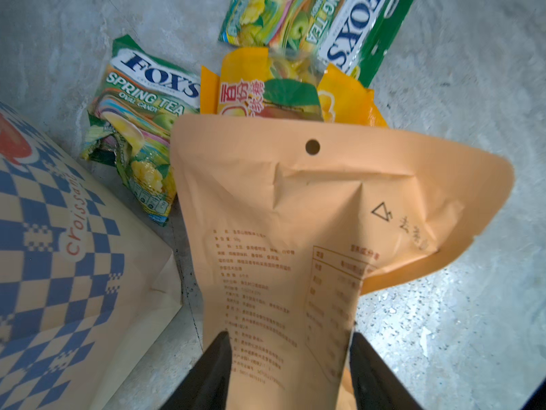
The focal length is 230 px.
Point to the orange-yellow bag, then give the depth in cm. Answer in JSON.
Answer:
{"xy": [246, 81], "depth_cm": 18.0}

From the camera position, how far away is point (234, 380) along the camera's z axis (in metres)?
0.152

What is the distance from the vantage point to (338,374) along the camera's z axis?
10.0cm

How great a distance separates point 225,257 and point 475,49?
305 mm

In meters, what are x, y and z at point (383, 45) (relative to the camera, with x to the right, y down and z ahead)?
(0.107, -0.142, 0.217)

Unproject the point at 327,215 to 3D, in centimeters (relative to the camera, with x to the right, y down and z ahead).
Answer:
(2.6, 0.5, 10.7)

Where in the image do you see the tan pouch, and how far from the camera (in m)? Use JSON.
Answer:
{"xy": [320, 213], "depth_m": 0.108}

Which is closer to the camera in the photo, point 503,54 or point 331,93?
point 331,93

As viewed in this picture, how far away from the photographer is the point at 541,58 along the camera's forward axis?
21.0 centimetres

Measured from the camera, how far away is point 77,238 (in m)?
0.136

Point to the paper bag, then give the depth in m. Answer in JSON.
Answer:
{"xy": [37, 248], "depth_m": 0.114}

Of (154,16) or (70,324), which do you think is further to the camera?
(154,16)

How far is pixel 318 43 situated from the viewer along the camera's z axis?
22.0cm

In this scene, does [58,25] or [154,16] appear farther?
[58,25]

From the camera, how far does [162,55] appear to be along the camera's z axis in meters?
0.281

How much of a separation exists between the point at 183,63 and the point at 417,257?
296 mm

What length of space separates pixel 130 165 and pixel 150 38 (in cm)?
17.1

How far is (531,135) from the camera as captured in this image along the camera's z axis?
7.92 inches

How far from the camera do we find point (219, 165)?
0.124 meters

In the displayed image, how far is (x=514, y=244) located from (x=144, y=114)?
34.6 cm
